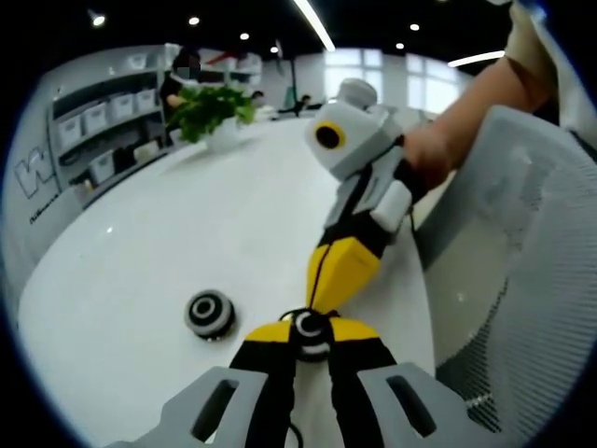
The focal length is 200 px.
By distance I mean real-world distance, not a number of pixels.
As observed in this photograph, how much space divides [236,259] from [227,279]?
29 mm

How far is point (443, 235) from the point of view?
7.39 inches

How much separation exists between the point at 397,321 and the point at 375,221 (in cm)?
8.4

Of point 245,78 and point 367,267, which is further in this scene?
point 245,78

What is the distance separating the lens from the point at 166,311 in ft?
0.480

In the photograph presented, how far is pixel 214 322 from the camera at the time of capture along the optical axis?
0.404 feet

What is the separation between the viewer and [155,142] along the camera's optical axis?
1.751m

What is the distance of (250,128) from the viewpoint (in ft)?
4.213

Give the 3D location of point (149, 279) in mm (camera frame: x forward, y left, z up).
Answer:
(178, 188, -61)

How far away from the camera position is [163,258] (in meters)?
0.209

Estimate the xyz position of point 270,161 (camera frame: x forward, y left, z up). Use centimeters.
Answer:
(48.8, 9.1, 17.6)

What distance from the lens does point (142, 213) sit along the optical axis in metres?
0.328

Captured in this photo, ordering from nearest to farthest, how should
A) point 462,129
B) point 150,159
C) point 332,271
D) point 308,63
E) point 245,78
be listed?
1. point 332,271
2. point 462,129
3. point 150,159
4. point 245,78
5. point 308,63

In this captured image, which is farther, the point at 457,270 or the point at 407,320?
the point at 457,270

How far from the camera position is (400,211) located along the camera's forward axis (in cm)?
11.7

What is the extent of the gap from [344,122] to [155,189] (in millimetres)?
563

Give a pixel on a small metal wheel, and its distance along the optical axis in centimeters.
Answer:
(311, 334), 11.4 centimeters

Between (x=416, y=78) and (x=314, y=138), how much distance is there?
537.5cm
